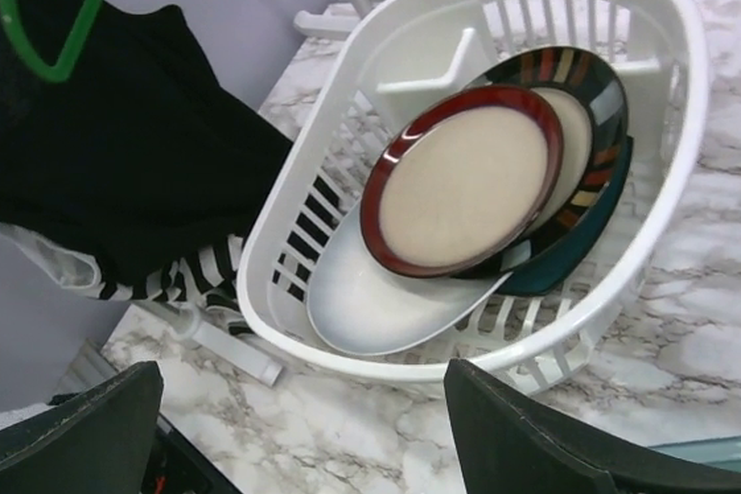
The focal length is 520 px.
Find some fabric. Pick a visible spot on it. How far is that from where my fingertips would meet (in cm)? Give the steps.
Where the fingertips would meet: pixel (300, 371), depth ≈ 14.9 cm
Fabric: pixel (135, 164), depth ≈ 49.3 cm
Ahead = object depth - fingertip depth = 49.3 - 14.9 = 34.4 cm
Right of the fingertips ≈ -17.2 cm
Down from the fingertips ≈ -15.2 cm
Distance = sqrt(ahead^2 + right^2 + down^2) = sqrt(34.4^2 + (-17.2)^2 + (-15.2)^2) = 41.4 cm
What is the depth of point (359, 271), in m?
0.53
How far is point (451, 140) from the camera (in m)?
0.51
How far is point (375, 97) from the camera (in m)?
0.57
